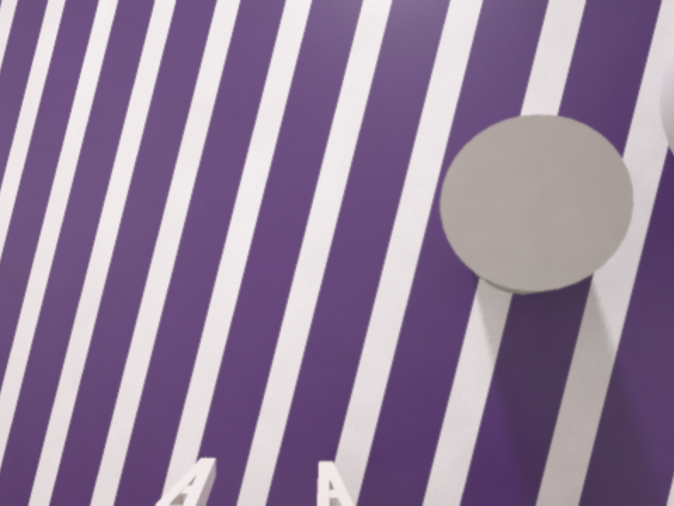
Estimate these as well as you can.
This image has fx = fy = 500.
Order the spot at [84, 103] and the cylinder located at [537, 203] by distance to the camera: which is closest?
the cylinder located at [537, 203]
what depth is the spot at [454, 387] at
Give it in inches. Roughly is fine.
5 inches
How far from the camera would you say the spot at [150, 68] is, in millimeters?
167 millimeters
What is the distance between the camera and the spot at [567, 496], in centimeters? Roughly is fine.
12 centimeters
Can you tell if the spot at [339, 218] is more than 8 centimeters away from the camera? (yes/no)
yes
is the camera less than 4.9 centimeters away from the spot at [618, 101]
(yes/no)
no
